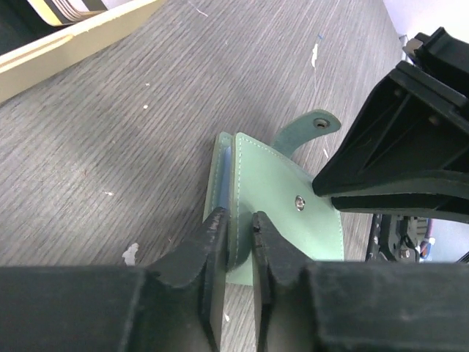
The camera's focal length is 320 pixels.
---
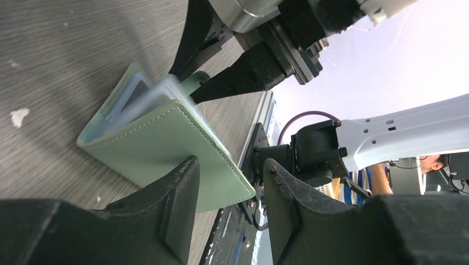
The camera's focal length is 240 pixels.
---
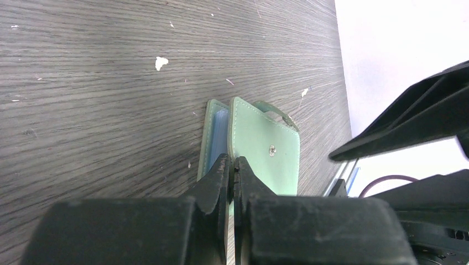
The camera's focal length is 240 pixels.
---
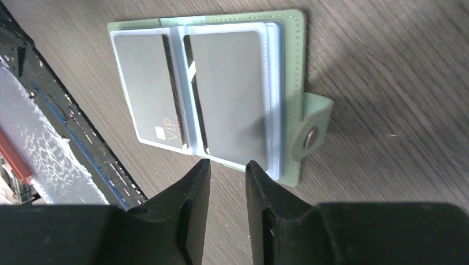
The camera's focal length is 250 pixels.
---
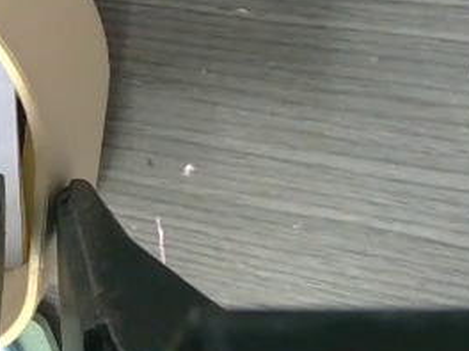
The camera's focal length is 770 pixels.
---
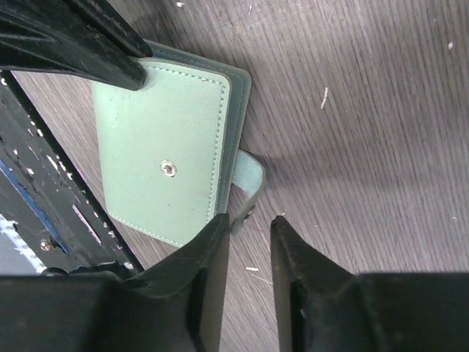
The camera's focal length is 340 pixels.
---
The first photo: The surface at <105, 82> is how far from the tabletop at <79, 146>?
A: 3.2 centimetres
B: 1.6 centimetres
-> A
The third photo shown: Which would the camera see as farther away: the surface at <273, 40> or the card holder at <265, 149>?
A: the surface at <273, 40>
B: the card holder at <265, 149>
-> A
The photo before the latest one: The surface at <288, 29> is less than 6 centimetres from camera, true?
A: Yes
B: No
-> B
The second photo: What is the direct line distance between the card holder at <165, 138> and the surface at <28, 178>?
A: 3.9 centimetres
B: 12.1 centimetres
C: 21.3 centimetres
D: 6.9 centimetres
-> D
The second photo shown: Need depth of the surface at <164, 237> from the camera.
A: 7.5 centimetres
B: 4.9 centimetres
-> A
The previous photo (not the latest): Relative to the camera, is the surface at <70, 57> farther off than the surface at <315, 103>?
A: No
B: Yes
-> A
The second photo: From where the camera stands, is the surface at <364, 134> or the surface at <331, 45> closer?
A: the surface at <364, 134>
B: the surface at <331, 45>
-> A
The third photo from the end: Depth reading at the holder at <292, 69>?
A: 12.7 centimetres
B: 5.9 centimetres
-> A
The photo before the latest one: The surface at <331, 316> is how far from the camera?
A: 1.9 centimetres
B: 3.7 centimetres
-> B
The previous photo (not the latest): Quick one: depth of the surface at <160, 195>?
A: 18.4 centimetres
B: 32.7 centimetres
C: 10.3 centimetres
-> A
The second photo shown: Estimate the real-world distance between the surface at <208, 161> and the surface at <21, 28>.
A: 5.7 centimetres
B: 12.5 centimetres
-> B
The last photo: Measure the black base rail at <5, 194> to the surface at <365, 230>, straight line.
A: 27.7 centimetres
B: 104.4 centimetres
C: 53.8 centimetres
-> A
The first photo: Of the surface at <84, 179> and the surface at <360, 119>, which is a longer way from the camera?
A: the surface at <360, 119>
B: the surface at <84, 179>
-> A
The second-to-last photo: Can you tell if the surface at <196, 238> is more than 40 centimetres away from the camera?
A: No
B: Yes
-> A
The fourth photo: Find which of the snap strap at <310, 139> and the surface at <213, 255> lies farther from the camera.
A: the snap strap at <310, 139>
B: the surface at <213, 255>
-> B
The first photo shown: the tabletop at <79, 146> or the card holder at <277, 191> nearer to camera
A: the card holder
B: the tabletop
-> B
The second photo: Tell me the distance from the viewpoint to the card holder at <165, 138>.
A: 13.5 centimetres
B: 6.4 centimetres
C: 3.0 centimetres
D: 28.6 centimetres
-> A
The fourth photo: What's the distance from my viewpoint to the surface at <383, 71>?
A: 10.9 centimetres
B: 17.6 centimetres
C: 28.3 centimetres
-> A
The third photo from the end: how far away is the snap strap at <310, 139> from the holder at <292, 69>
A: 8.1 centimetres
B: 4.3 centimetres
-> B
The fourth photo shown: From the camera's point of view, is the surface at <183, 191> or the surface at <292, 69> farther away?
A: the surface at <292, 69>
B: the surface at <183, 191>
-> A
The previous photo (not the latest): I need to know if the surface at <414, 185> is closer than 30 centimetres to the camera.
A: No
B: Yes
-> B
